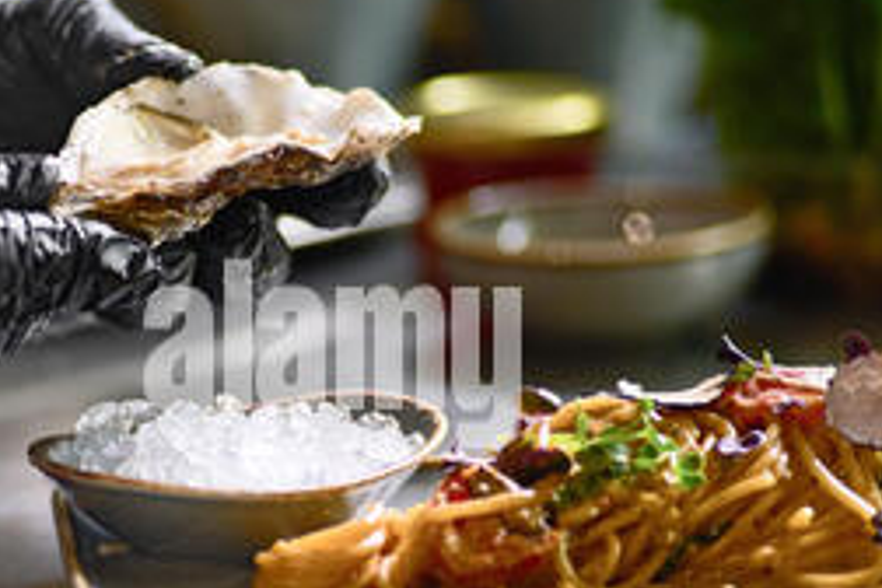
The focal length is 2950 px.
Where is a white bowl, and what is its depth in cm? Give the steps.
Location: (607, 253)
Endpoints: (432, 246), (764, 257)
Span in pixels = sqrt((764 - 432)^2 + (257 - 246)^2) = 332 px
Real span: about 11.2 cm
Depth = focal length * real span / span in pixels = 2950 * 11.2 / 332 = 99.5 cm
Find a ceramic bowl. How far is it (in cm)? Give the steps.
Location: (236, 509)
Endpoints: (82, 512), (446, 439)
Span in pixels = sqrt((446 - 82)^2 + (512 - 439)^2) = 371 px
Real span: about 9.3 cm
Depth = focal length * real span / span in pixels = 2950 * 9.3 / 371 = 73.9 cm
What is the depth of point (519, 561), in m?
0.712
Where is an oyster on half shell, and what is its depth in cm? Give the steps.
Location: (215, 145)
Endpoints: (61, 173), (418, 120)
Span in pixels = sqrt((418 - 61)^2 + (173 - 120)^2) = 361 px
Real span: about 10.0 cm
Depth = focal length * real span / span in pixels = 2950 * 10.0 / 361 = 81.7 cm
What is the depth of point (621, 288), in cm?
97.9
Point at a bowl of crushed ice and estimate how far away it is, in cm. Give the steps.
Location: (236, 467)
Endpoints: (36, 467), (446, 439)
Span in pixels = sqrt((446 - 36)^2 + (467 - 439)^2) = 411 px
Real span: about 10.5 cm
Depth = focal length * real span / span in pixels = 2950 * 10.5 / 411 = 75.4 cm
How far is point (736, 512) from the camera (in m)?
0.741
